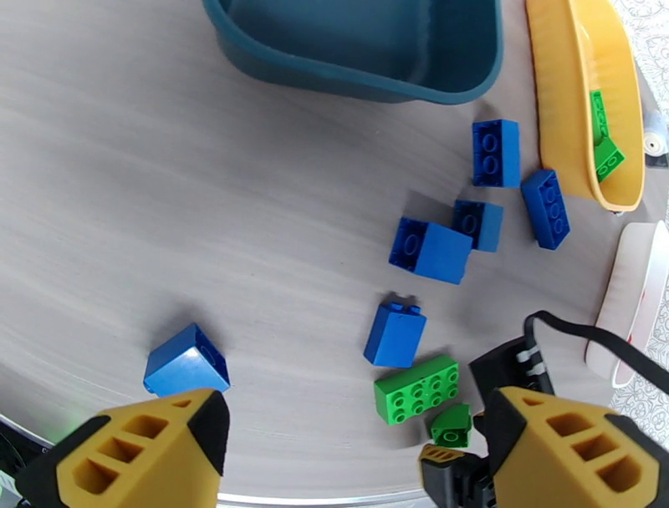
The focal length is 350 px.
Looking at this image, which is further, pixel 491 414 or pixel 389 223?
pixel 389 223

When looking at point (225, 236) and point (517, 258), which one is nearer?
point (225, 236)

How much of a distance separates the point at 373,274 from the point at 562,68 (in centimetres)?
23.9

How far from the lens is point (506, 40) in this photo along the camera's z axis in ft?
0.820

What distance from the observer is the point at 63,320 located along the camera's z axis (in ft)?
0.496

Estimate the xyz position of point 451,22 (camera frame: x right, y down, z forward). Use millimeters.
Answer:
(74, -155, 192)

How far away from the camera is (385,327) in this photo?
22.2 centimetres

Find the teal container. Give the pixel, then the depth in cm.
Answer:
(360, 41), 19.7 cm

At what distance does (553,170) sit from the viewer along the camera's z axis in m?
0.258

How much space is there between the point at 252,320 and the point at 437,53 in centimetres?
21.3

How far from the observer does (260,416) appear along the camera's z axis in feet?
0.695

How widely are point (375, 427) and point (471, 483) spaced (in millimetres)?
94

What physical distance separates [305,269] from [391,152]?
0.304ft

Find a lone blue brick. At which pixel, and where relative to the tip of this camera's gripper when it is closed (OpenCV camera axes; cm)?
(186, 361), offset (-8.3, 0.8, 6.8)

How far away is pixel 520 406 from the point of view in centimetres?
7.4

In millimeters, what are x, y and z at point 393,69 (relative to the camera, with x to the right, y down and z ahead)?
(33, -119, 209)

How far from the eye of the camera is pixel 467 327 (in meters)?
0.274

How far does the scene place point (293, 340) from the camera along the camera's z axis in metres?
0.214

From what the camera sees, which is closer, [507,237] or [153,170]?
[153,170]

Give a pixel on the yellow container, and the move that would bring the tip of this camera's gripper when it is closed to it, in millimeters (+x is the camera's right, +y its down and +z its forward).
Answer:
[577,101], offset (187, -168, 124)
